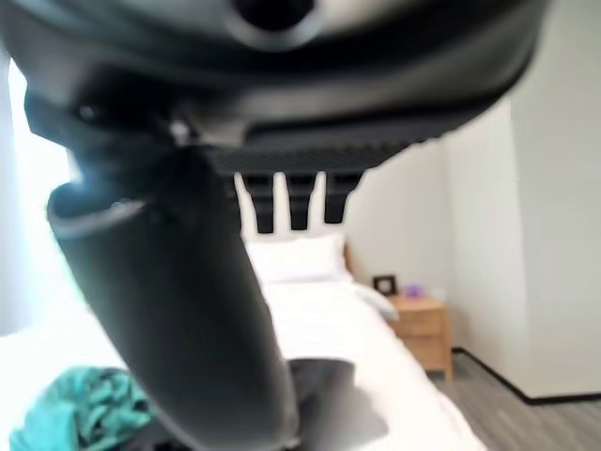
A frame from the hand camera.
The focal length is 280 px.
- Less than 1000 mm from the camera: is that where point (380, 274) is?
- no
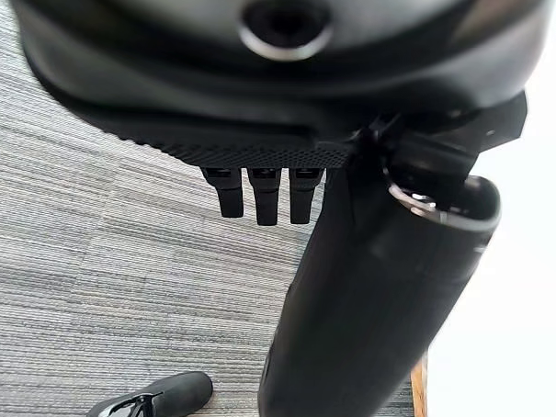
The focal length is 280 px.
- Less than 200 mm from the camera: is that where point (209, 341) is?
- no
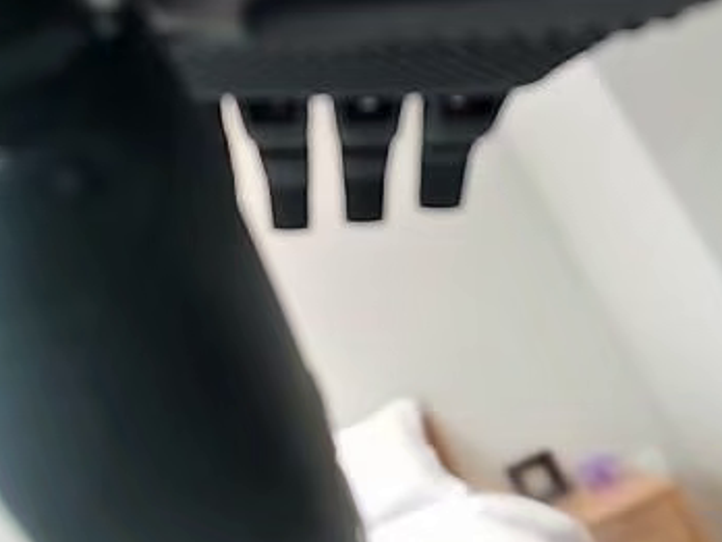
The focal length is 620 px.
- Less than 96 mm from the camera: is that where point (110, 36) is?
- yes
